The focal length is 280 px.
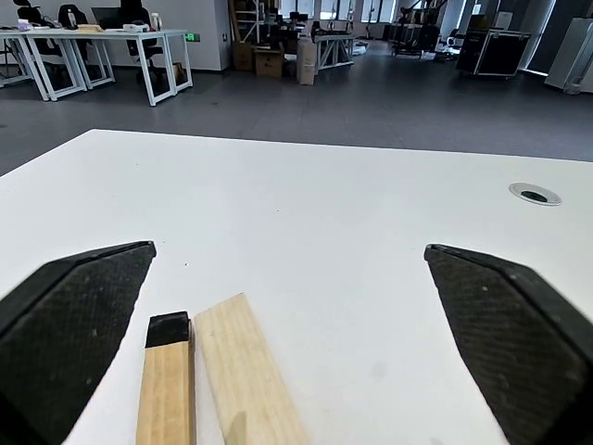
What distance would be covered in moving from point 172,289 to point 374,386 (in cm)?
16.2

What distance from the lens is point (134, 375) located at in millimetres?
171

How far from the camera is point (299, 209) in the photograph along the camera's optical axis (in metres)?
0.32

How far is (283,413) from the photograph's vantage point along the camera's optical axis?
143mm

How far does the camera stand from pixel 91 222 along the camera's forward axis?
0.29 meters

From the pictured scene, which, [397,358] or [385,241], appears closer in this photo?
[397,358]

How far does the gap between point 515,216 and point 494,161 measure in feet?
0.54

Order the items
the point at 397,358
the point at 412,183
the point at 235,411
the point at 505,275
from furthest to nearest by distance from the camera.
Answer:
1. the point at 412,183
2. the point at 397,358
3. the point at 235,411
4. the point at 505,275

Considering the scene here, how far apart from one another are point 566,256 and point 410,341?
21.0cm

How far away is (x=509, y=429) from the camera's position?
56 mm

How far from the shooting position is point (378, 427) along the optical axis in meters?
0.15

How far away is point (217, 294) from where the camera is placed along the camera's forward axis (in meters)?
0.22

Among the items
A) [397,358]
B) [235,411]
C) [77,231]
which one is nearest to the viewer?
[235,411]

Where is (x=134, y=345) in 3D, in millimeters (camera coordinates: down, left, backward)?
(71, 106, -185)

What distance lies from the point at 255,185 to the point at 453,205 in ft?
0.81

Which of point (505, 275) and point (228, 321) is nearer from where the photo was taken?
point (505, 275)

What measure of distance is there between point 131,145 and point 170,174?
131 millimetres

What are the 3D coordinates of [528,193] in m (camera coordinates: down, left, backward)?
(-0.057, -0.307, -0.371)

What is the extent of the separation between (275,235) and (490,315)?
0.23m

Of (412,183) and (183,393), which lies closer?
(183,393)

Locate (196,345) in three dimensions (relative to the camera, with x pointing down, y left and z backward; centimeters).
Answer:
(7.1, 6.5, -18.5)

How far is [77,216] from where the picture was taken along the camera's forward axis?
297 mm

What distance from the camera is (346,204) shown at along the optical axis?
33.6 centimetres
